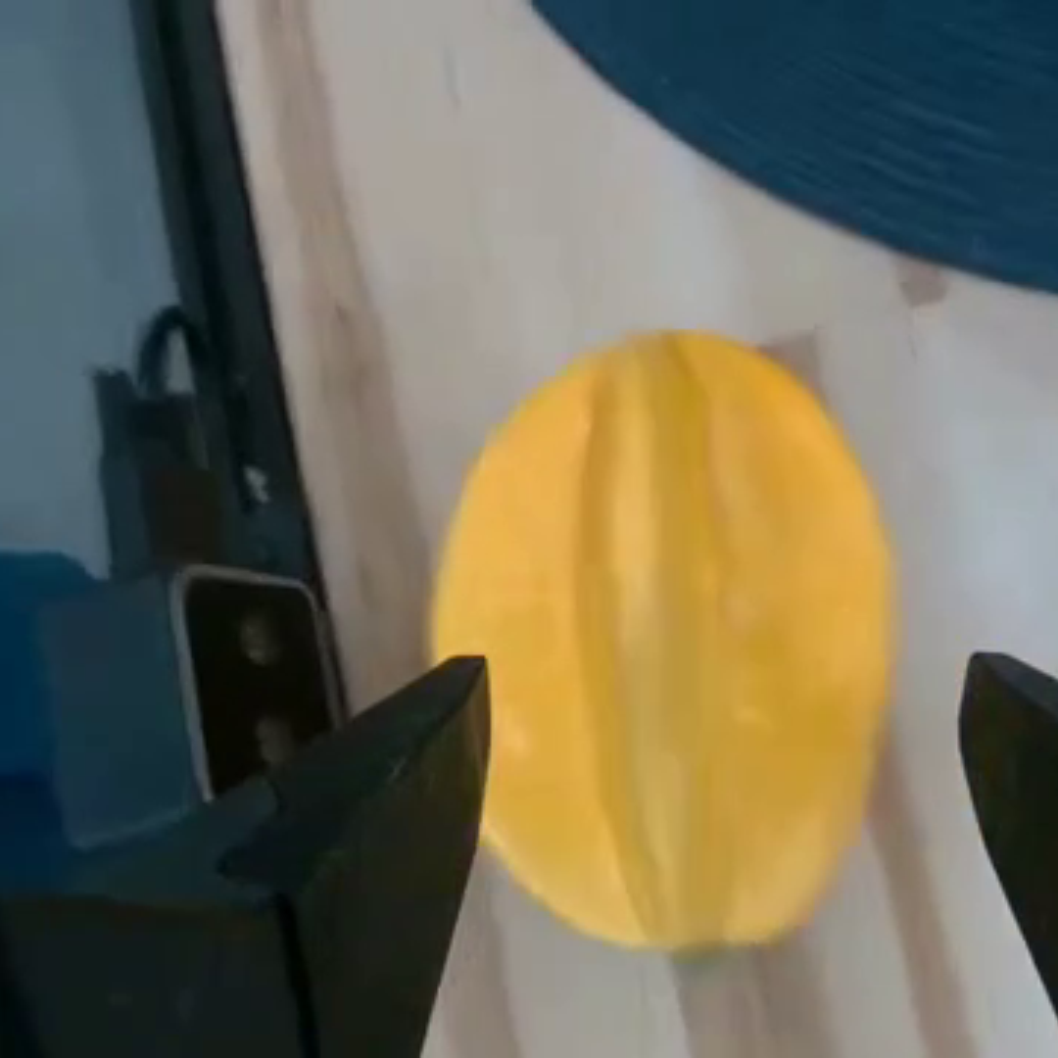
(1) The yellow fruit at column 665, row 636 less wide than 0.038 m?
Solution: nope
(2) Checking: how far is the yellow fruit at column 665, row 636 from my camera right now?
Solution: 13 cm
